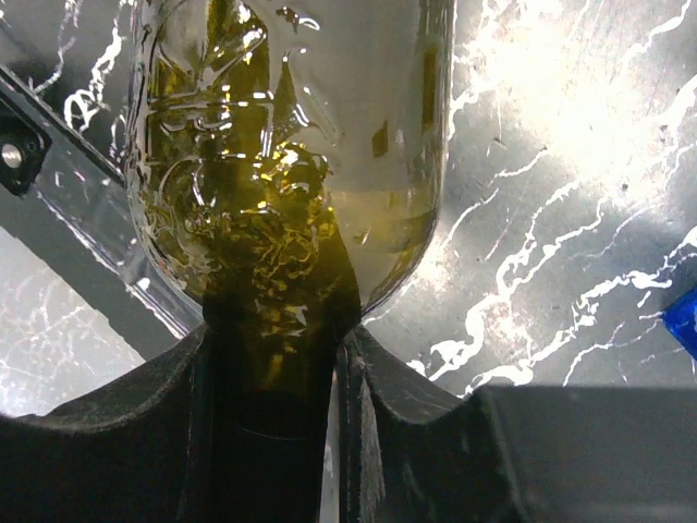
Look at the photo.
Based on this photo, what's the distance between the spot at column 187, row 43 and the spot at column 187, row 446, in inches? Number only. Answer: 3.2
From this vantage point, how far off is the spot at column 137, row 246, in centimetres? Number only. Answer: 39.5
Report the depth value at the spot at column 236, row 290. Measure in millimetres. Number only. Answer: 102
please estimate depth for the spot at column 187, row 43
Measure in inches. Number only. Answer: 3.7
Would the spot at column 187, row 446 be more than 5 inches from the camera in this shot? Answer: nope
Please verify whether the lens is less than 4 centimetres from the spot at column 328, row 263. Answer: nope
